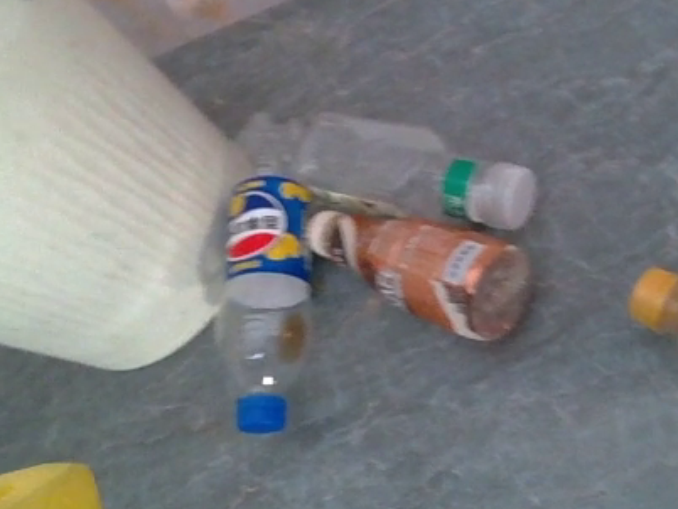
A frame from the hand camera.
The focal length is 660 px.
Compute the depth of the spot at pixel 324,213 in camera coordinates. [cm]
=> Around 47.0 centimetres.
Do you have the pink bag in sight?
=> No.
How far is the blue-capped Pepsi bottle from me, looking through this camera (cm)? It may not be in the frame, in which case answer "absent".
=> Around 44.1 centimetres.
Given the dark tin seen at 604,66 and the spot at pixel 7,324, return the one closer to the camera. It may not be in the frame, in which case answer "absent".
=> absent
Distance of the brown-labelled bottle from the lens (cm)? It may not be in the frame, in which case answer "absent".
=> Around 36.4 centimetres.
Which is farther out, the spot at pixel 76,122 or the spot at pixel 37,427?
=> The spot at pixel 37,427.
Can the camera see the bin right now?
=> Yes.
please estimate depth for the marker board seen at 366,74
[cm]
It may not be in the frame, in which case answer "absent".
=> absent
